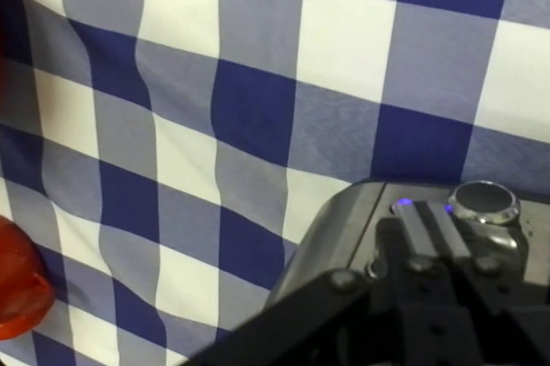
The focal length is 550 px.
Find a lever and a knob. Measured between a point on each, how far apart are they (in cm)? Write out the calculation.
Lever: pixel (504, 241), depth ≈ 19.3 cm
Knob: pixel (483, 199), depth ≈ 20.1 cm
Gap across the image ≈ 1.5 cm
Depth gap = 20.1 - 19.3 = 0.8 cm
Distance = √(gap across the image² + depth gap²) = √(1.5² + 0.8²) = 1.7 cm
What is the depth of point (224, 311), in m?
0.337
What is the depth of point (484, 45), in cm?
21.7
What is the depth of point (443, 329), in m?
0.098
